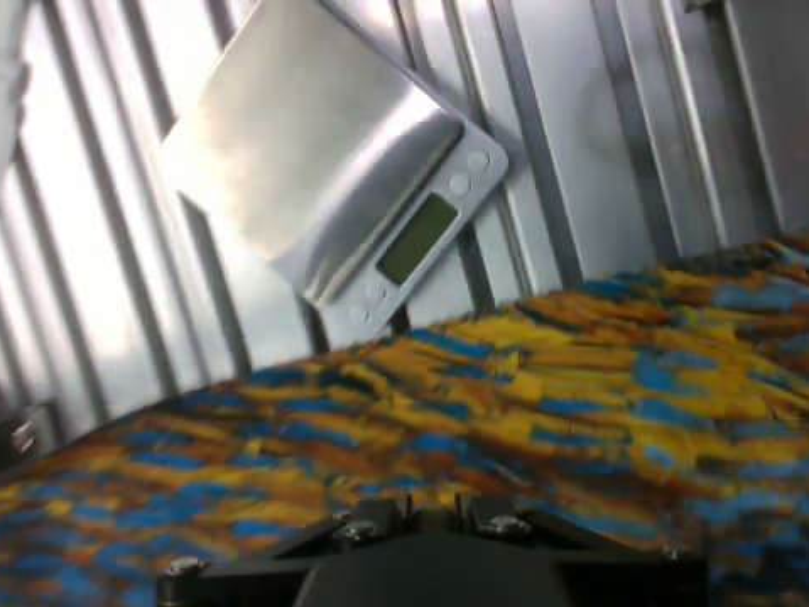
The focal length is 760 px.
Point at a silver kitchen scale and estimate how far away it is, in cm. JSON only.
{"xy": [323, 153], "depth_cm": 28.8}
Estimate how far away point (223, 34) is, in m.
0.300
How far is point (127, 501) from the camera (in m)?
0.328
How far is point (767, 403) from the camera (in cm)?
30.1
